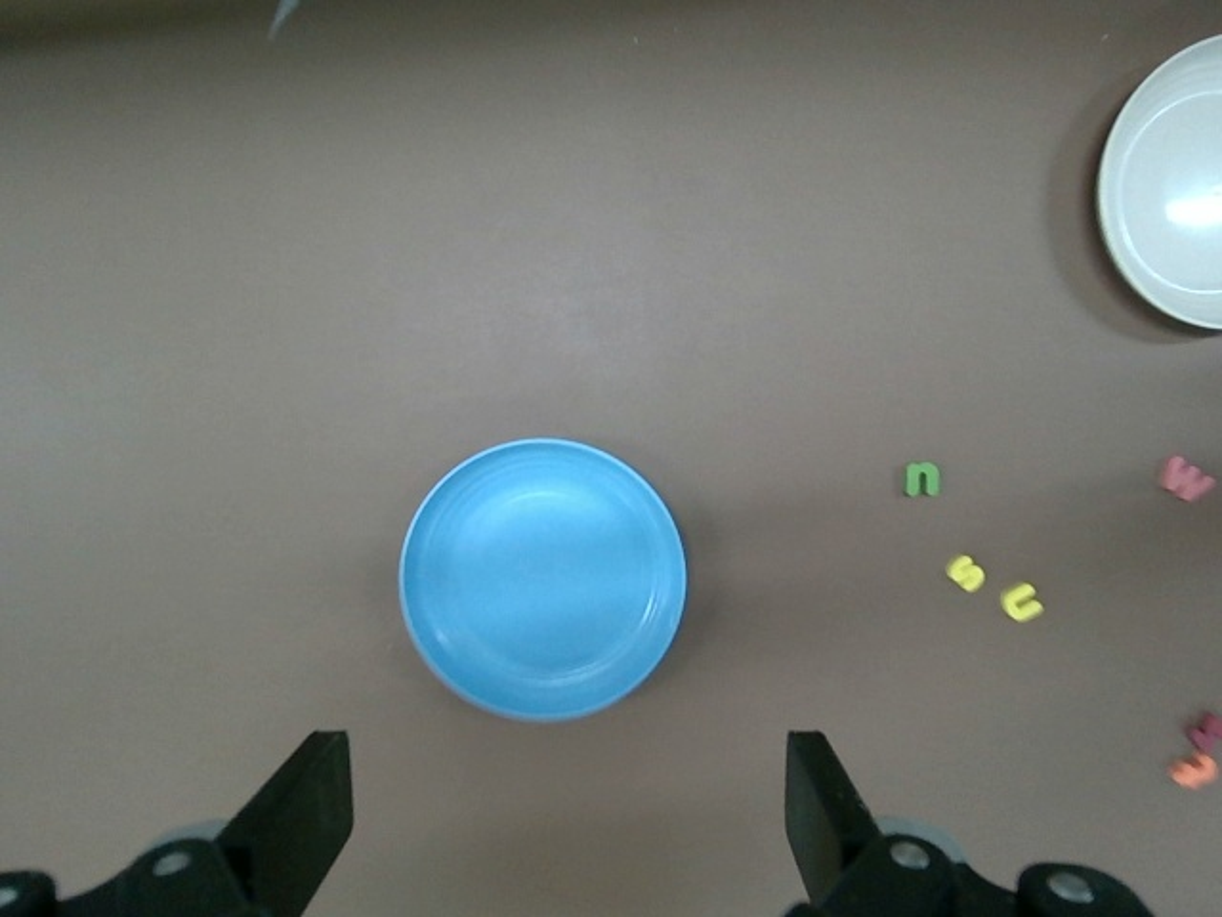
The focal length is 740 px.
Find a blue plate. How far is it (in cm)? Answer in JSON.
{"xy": [541, 568], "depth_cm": 53.1}
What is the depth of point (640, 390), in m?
0.528
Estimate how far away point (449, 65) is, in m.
0.504
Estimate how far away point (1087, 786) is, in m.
0.565
